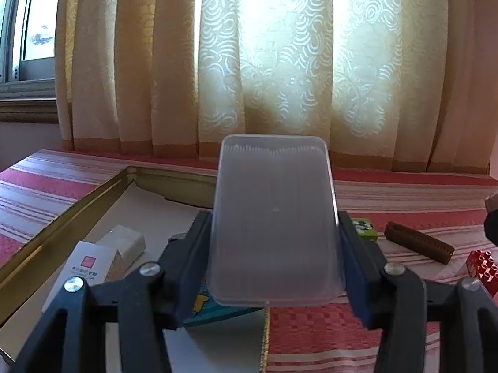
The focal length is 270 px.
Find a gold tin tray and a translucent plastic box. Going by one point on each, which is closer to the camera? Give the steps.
Gold tin tray: at (59, 221), depth ~ 18.3 cm
Translucent plastic box: at (275, 217), depth ~ 10.6 cm
Comparison: 10.6 < 18.3
Answer: translucent plastic box
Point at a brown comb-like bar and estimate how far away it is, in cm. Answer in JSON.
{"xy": [418, 241], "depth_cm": 27.8}
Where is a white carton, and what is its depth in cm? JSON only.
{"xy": [103, 257], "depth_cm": 16.4}
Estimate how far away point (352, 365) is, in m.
0.140
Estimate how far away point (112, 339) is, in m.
0.129
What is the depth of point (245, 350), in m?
0.148
